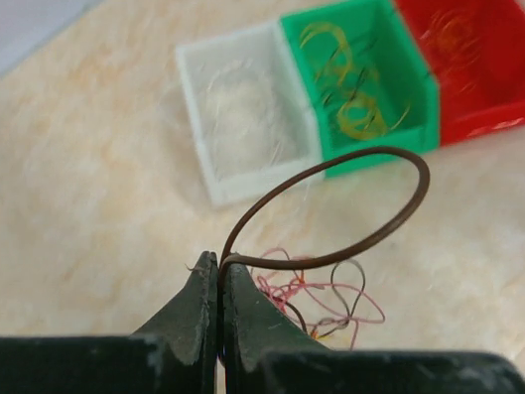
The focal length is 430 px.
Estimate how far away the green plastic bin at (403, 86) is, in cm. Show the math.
Physical span ≈ 12.1 cm
Opposite edges: (308, 98), (425, 61)
Span in the image = sqrt((425 - 308)^2 + (98 - 61)^2) = 123 px
Distance = focal length * physical span / span in the image = 430 * 12.1 / 123 = 42.3 cm
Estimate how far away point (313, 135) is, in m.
0.421
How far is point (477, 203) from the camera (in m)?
0.440
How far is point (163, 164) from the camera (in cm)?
51.1
